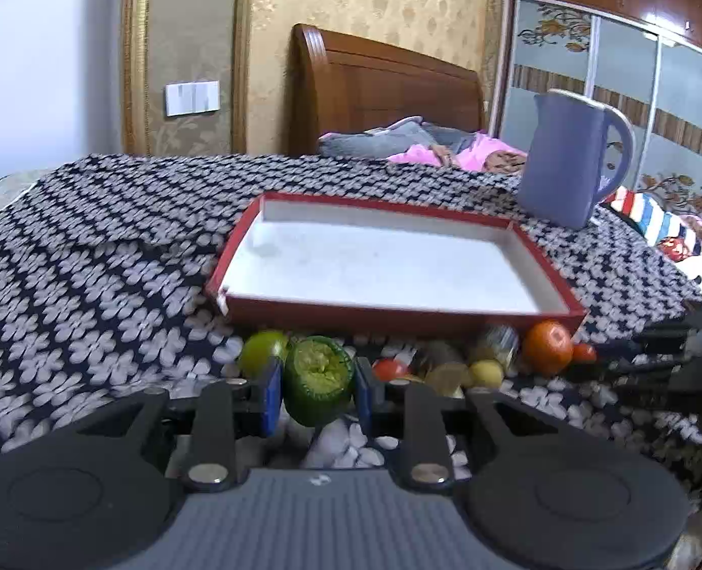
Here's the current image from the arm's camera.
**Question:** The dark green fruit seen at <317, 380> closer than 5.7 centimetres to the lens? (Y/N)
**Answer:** N

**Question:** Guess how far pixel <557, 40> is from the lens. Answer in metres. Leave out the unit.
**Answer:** 2.550

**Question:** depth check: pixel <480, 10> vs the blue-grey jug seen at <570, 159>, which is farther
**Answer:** pixel <480, 10>

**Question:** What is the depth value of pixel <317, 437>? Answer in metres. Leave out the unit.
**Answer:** 0.195

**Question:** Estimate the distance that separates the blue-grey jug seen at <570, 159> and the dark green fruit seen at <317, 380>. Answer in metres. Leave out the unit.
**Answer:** 0.611

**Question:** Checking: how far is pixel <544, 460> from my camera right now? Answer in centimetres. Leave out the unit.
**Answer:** 5.9

